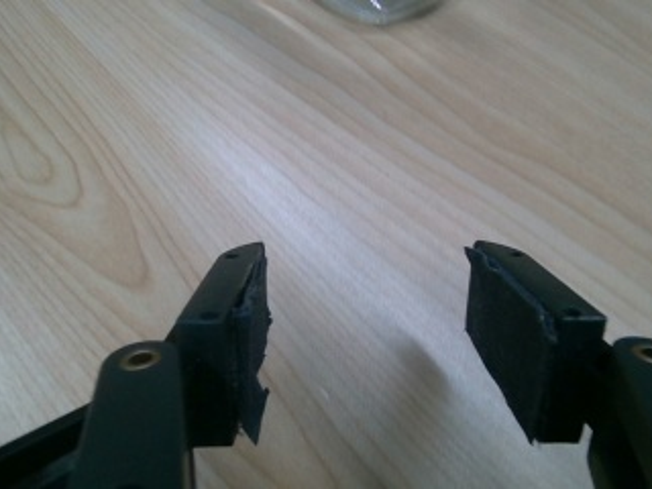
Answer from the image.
depth to point x=557, y=359: 6.8cm
farther of point x=98, y=58 and point x=339, y=457: point x=98, y=58
farther from camera (point x=88, y=296 vs point x=487, y=251): point x=88, y=296
